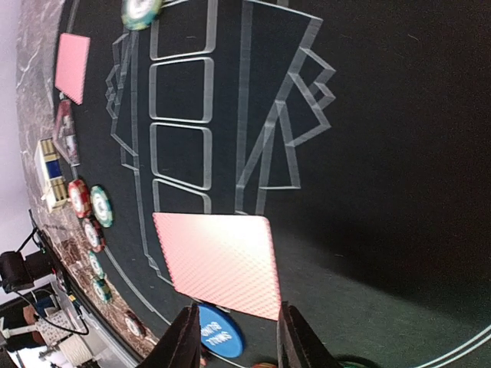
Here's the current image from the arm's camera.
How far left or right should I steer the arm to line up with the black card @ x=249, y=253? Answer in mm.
I can't spot any black card.
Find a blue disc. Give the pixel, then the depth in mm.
x=215, y=337, 167 mm
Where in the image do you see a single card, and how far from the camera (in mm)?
x=219, y=261, 147 mm
